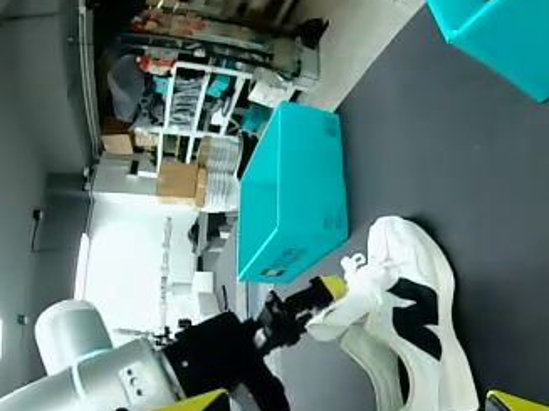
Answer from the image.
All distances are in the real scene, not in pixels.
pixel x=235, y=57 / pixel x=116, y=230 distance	3.04 m.
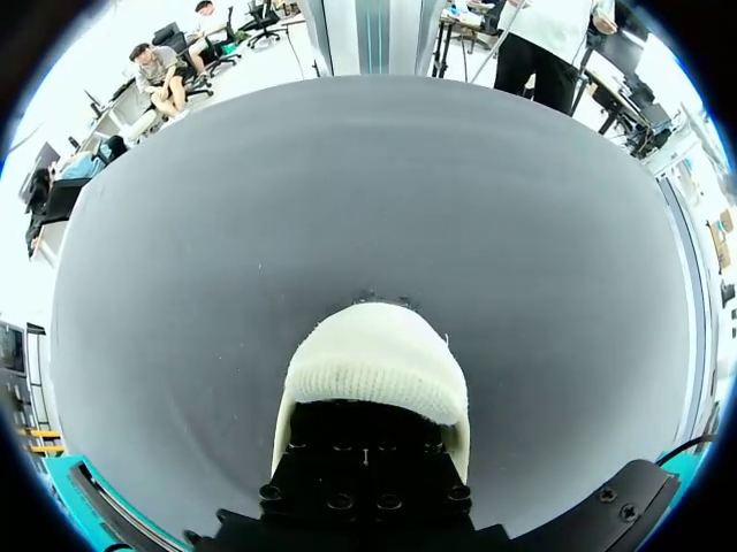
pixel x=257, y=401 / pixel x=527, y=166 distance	0.34 m.
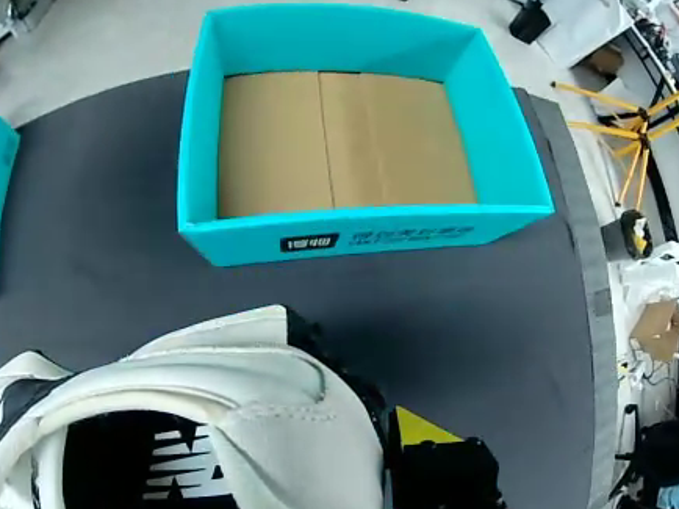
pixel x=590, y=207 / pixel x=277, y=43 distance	0.62 m.
